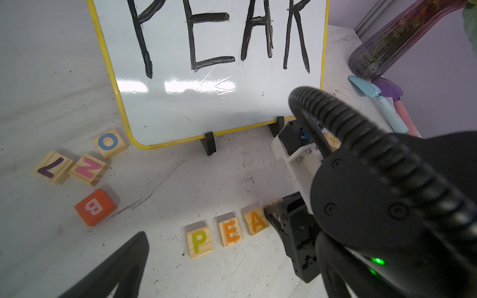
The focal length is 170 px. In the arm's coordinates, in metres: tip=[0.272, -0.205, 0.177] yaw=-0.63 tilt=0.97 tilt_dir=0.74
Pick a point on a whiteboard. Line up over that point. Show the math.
Whiteboard: at (206, 103)
Where the gripper would land: (203, 240)
Offset right in the image ~ -0.016 m
Offset up in the image ~ 0.173 m
Image right, in the arm's axes = (cos(yaw), sin(yaw)) = (cos(-0.63), sin(-0.63)) = (0.808, -0.589)
Image up, in the arm's axes = (-sin(yaw), cos(yaw)) = (0.589, 0.808)
Move = offset right * image right + offset up * image up = -0.016 * (0.808, -0.589) + 0.173 * (0.589, 0.808) = (0.089, 0.149) m
Target = tip + move = (0.272, -0.205) + (0.089, 0.149) = (0.361, -0.056) m
Length of the move = sqrt(0.089**2 + 0.149**2) = 0.174 m
Lined up before moving (within 0.02 m)? 0.174 >= 0.02, so no
